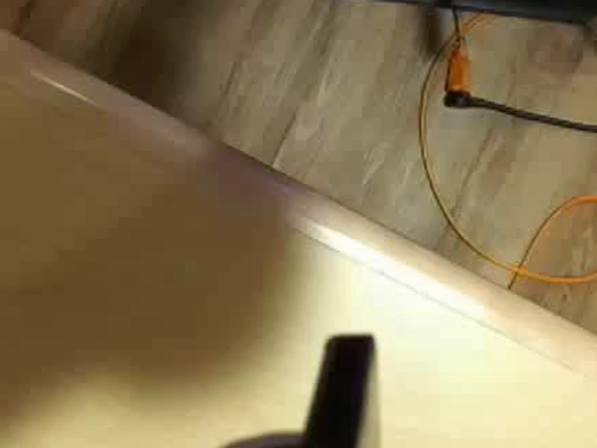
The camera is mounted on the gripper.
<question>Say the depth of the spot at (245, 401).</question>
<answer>61.7 cm</answer>
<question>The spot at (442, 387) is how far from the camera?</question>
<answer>61.7 cm</answer>
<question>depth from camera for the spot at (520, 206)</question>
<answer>137.0 cm</answer>
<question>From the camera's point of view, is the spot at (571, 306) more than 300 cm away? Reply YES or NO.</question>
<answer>NO</answer>
